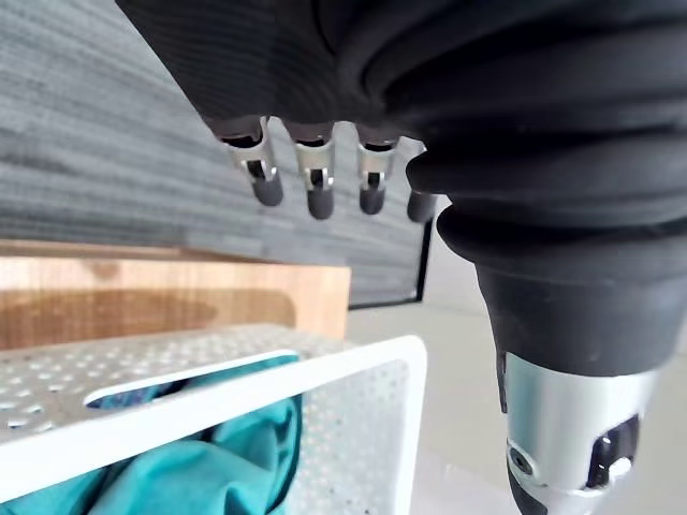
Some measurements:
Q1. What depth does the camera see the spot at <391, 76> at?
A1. About 0.057 m.

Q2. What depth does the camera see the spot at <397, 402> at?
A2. About 0.231 m.

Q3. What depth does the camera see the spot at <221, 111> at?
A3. About 0.098 m.

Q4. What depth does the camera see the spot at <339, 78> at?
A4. About 0.066 m.

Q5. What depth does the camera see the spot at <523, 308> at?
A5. About 0.069 m.

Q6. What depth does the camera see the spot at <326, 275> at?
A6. About 0.357 m.

